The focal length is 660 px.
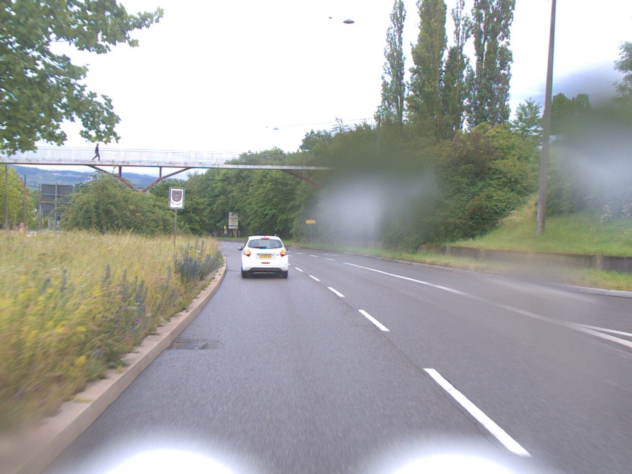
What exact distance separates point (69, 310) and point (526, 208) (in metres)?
32.9

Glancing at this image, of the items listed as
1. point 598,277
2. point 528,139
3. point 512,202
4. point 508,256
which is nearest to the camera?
point 598,277

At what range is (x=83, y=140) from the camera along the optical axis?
44.3ft

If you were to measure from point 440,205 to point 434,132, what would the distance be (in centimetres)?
2774

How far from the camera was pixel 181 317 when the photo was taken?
36.6 feet

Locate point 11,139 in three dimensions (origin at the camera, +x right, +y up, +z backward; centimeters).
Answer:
(-619, 189, -1331)

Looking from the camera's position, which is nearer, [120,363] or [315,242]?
[120,363]

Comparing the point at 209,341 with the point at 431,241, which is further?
the point at 431,241

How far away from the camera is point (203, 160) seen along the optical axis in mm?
66663

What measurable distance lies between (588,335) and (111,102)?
941 cm

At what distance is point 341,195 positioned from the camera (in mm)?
57874

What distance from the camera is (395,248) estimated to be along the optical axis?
47.1m

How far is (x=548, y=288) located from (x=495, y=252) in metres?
10.2

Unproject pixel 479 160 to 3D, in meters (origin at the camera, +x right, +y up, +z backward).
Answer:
(10.10, 4.52, -40.76)

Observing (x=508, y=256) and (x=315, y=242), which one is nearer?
(x=508, y=256)

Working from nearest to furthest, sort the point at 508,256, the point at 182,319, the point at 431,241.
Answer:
the point at 182,319, the point at 508,256, the point at 431,241

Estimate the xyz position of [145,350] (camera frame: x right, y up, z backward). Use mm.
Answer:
(-2071, -1316, -8003)

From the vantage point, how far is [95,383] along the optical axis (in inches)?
241

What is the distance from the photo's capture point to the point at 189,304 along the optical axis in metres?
12.4

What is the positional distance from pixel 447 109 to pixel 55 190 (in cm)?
4678

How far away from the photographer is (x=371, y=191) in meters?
56.3

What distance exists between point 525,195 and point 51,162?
4516cm

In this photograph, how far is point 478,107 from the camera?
222 feet
